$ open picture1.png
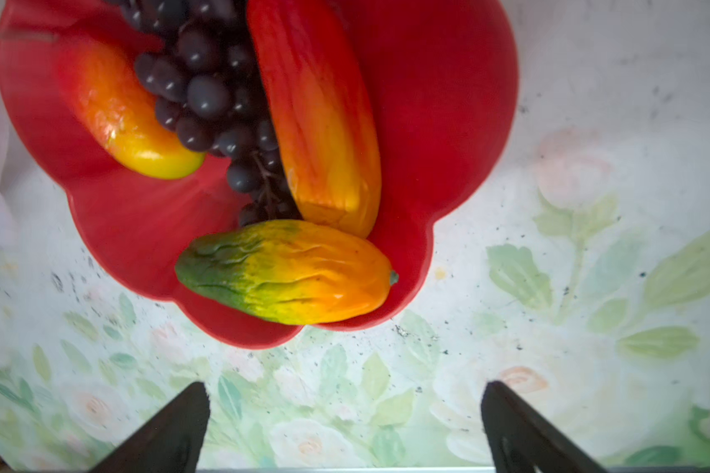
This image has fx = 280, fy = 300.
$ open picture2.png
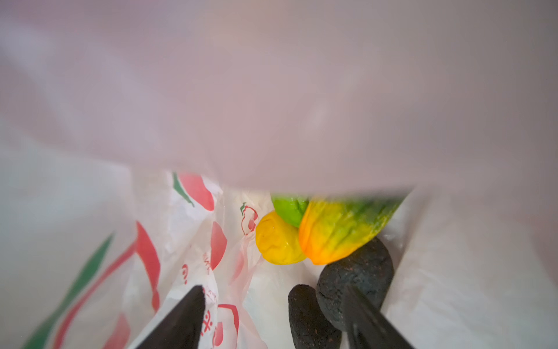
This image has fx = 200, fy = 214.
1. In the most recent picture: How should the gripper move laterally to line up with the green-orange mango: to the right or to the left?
Right
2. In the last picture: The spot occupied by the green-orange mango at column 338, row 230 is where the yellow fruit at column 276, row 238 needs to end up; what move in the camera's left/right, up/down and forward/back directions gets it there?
4.8 centimeters right / 2.4 centimeters up / 6.8 centimeters back
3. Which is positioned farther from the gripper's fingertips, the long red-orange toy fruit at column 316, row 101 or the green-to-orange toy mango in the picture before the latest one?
The long red-orange toy fruit
